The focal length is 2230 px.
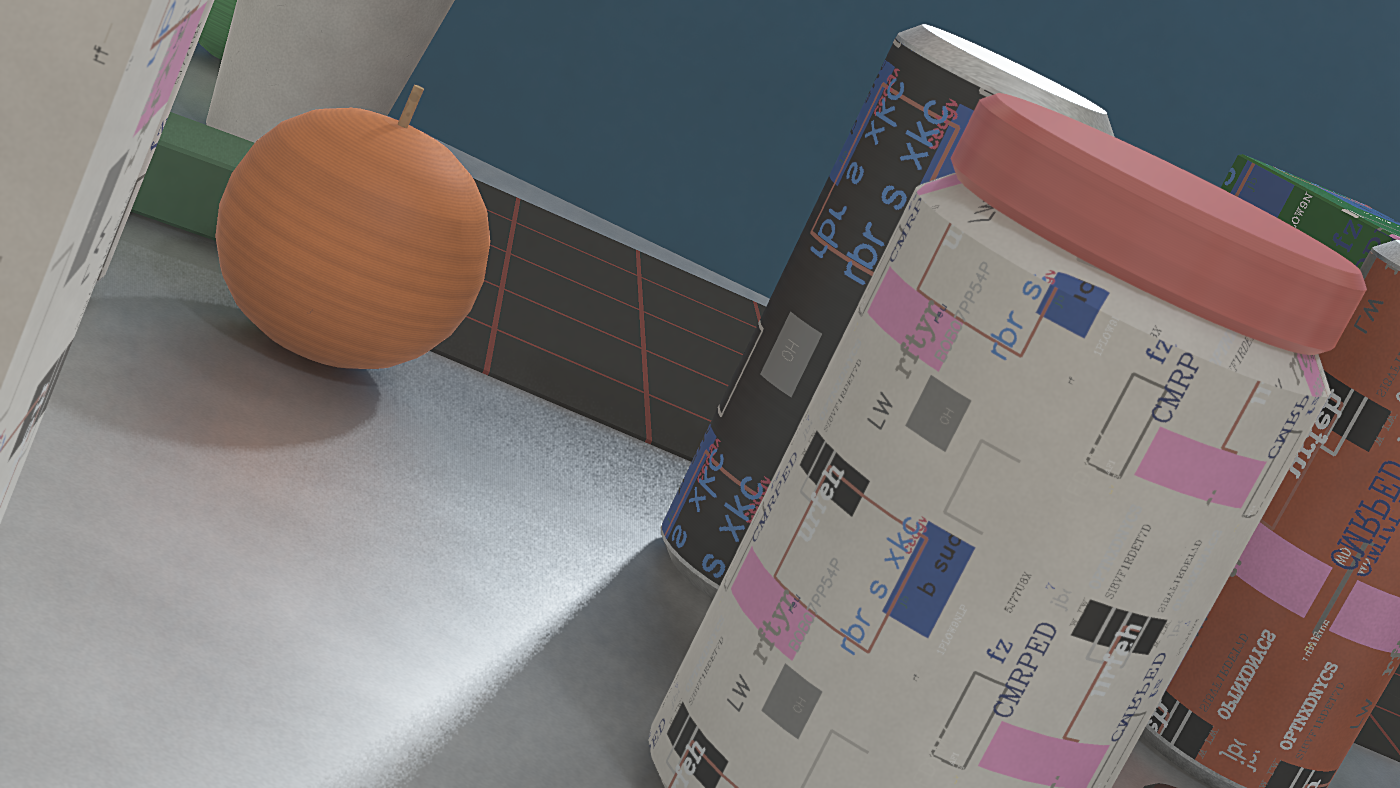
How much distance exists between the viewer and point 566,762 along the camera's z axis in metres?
0.393

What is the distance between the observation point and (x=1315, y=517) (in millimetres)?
519

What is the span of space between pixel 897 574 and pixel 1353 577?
19.9 cm

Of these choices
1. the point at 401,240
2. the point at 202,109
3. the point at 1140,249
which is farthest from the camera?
the point at 202,109

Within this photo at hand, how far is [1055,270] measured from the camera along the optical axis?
0.347m

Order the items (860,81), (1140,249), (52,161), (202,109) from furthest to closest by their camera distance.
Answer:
(860,81) → (202,109) → (1140,249) → (52,161)

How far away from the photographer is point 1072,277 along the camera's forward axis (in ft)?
1.136

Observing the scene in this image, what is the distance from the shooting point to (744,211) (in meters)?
1.196

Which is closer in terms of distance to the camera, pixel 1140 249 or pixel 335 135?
pixel 1140 249

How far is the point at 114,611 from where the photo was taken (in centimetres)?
37.0

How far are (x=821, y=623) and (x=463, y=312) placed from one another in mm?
189

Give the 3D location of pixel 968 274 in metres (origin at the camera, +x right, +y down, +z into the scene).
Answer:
(0.043, -0.019, 0.354)

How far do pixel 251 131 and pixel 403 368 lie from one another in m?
0.155

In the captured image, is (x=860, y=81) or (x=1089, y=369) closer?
(x=1089, y=369)

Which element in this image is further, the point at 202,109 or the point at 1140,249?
the point at 202,109

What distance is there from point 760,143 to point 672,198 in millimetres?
56

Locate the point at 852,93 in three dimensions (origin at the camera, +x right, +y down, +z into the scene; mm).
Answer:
(80, -158, 1176)

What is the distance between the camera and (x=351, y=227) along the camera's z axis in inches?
19.77

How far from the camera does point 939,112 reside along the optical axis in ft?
1.545

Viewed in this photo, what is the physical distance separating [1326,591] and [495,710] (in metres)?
0.218

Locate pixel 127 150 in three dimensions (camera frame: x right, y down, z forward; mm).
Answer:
(-80, -34, 310)

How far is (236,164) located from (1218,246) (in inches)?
12.45

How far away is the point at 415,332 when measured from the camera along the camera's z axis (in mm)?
519
